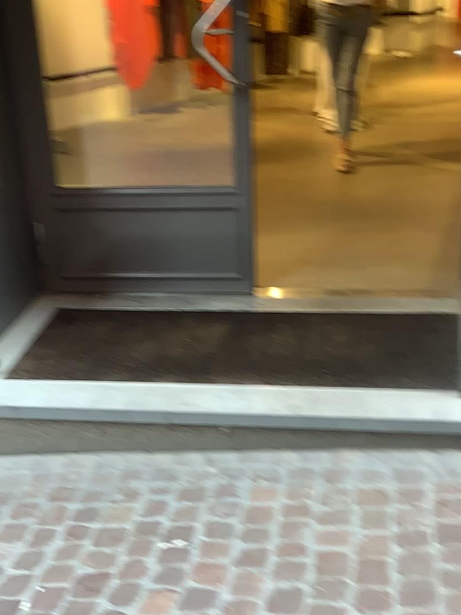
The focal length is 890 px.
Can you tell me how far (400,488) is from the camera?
2.68 m

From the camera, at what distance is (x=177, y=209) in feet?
12.5

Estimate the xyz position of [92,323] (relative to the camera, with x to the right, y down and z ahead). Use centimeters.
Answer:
(-56, 7, 363)

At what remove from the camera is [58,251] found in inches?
156

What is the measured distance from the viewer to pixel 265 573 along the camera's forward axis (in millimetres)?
2375

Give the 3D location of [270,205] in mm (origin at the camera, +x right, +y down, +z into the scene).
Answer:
(218, -563, 5020)

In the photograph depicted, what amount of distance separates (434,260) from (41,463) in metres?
2.09

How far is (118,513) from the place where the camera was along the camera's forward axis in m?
2.71

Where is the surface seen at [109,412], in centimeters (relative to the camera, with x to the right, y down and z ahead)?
(-41, 35, 300)

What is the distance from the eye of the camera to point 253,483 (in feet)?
9.11

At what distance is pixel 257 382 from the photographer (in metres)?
3.03

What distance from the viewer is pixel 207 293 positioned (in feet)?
12.6

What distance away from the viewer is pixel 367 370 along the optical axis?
3.11 m
